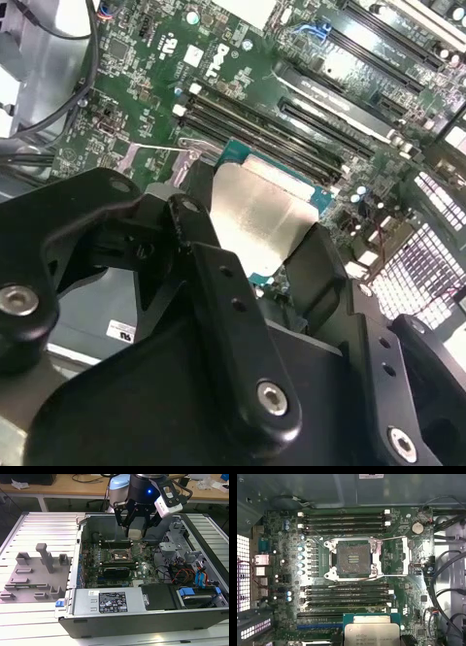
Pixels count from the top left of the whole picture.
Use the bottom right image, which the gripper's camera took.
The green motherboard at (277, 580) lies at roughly 33.9 cm from the camera.
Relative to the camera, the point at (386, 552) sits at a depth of 34.6 cm.
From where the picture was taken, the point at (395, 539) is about 34.6 cm away.
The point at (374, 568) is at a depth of 33.9 cm.
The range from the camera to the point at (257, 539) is 34.5 cm.
